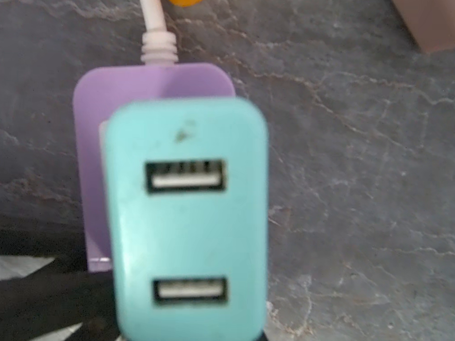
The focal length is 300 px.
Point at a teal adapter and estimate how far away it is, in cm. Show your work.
Location: (185, 148)
Edge pixels: (110, 225), (267, 223)
Span in the image = √((267 − 110)² + (225 − 223)²) = 157 px
True span ≈ 2.5 cm
Distance from the camera = focal length × true span / span in the image = 300 × 2.5 / 157 = 4.8 cm
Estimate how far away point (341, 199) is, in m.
0.123
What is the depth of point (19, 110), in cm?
12.1
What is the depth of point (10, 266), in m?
0.132
